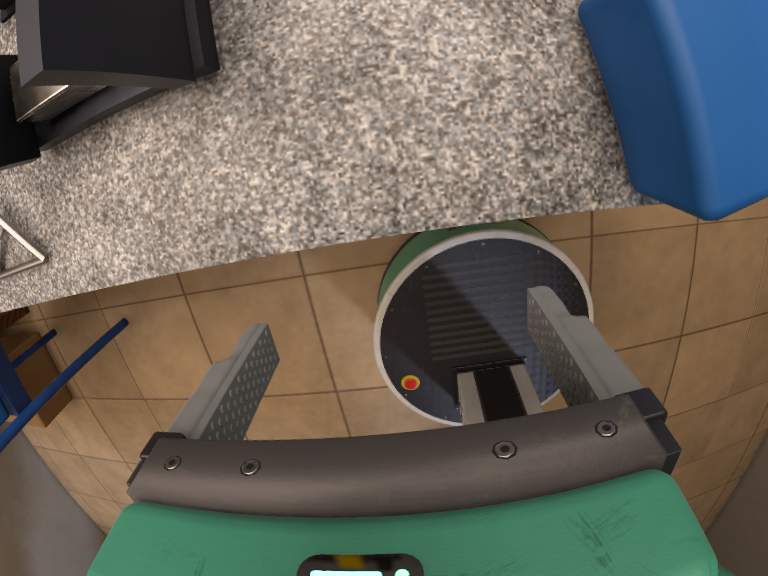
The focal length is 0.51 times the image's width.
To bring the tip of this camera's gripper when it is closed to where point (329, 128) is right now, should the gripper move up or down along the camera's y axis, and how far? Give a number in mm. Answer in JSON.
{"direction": "up", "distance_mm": 147}

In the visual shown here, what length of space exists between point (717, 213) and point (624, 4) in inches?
6.02

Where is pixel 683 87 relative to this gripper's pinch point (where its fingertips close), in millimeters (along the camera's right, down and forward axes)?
(178, -140, 4)

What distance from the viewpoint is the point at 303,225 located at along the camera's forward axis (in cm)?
33.5

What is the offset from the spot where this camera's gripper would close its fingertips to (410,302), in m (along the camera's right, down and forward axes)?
(0.056, 0.017, 0.739)

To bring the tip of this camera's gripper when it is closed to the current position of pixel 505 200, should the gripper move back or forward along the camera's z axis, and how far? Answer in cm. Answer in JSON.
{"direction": "forward", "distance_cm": 15.3}

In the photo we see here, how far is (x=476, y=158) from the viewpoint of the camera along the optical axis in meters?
0.304

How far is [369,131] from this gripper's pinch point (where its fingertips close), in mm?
198

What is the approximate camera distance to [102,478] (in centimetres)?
179.6

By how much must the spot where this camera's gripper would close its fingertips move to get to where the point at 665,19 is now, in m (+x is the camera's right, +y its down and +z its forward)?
(0.162, -0.177, -0.013)

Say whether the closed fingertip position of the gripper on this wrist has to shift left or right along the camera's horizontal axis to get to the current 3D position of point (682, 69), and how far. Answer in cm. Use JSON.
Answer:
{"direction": "right", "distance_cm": 17.5}

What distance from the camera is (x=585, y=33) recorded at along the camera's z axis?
0.245m

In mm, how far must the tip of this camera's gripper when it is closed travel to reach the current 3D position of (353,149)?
195

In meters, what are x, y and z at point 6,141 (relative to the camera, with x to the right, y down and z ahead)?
(-0.363, -0.141, 0.231)

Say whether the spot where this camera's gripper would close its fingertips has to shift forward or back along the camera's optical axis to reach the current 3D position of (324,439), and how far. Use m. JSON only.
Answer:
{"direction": "back", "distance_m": 0.087}

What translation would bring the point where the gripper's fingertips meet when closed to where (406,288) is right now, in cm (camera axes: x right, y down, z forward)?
(4.6, -1.5, 72.6)

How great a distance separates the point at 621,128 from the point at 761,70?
0.134 m

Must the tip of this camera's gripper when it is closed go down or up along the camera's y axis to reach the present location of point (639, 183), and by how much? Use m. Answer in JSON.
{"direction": "up", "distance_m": 0.105}

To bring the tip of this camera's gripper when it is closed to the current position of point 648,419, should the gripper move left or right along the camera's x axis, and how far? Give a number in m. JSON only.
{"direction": "right", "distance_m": 0.058}
